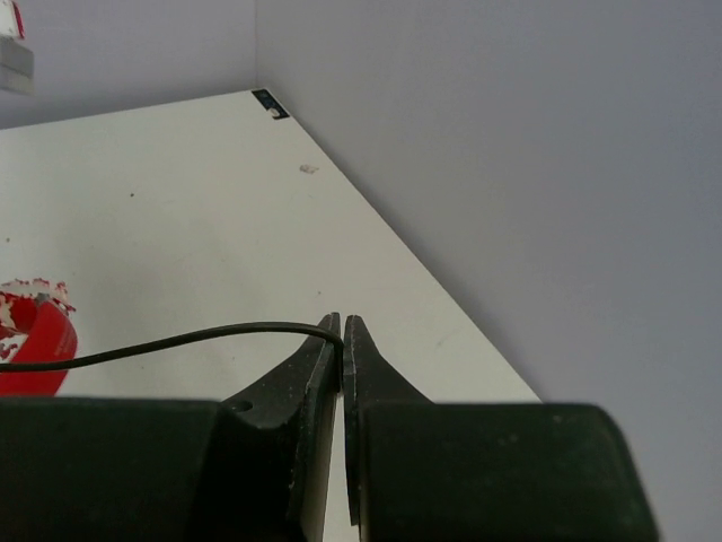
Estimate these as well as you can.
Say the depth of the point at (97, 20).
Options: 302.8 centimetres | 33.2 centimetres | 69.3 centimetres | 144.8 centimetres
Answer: 69.3 centimetres
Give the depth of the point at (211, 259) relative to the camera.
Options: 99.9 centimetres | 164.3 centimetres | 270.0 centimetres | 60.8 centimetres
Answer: 60.8 centimetres
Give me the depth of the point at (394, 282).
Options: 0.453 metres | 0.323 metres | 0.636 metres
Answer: 0.636 metres
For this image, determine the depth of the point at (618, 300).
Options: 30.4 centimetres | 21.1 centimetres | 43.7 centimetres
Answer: 43.7 centimetres
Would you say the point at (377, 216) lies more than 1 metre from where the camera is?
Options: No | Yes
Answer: No
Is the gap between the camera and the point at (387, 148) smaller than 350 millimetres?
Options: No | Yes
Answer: No
